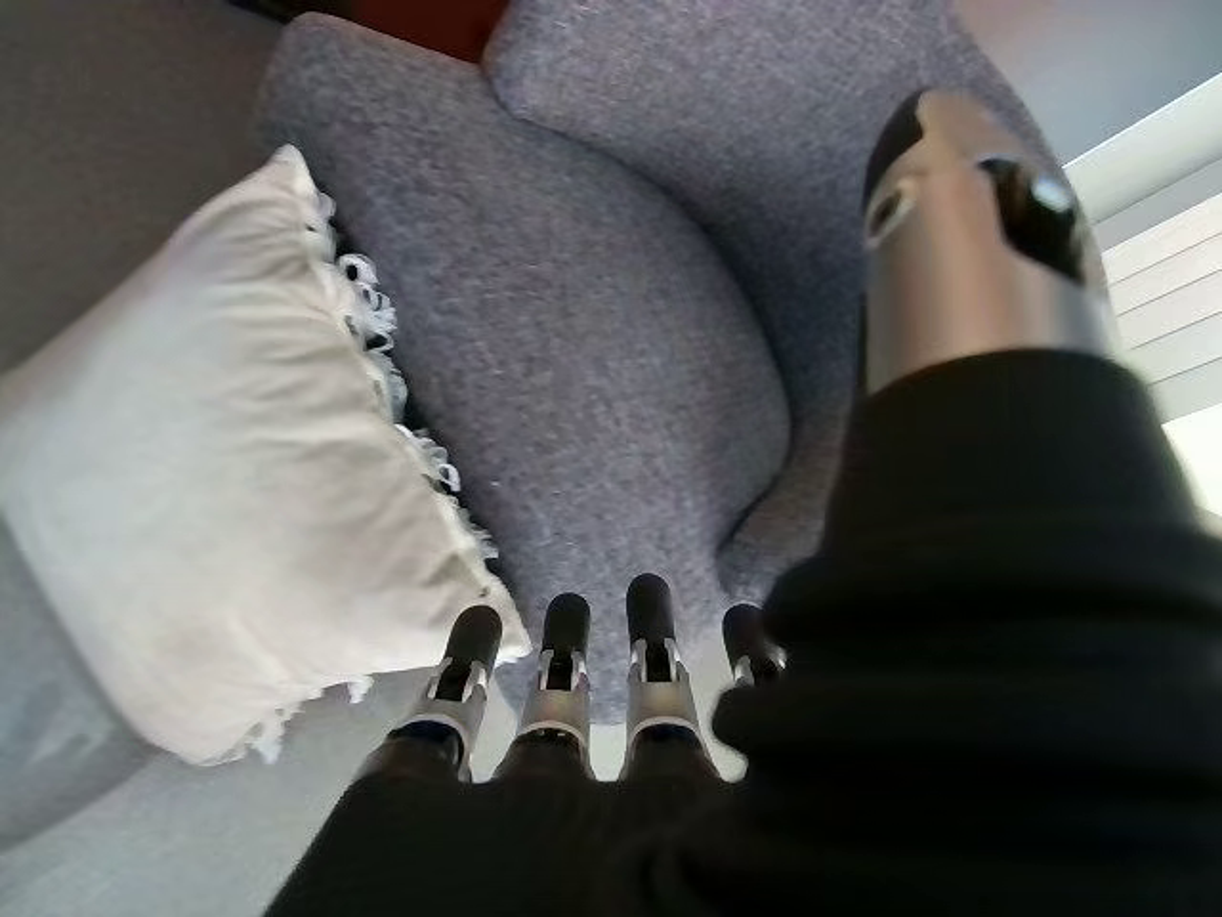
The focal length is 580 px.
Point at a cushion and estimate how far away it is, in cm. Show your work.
Pixel: (243, 545)
Endpoints: (128, 281), (320, 693)
Size in the image = sqrt((320 - 128)^2 + (693 - 281)^2) = 455 px
True size: about 33.6 cm
Distance = focal length * true size / size in the image = 580 * 33.6 / 455 = 42.8 cm
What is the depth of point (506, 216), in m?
0.522
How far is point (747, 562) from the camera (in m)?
0.566
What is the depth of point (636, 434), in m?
0.550
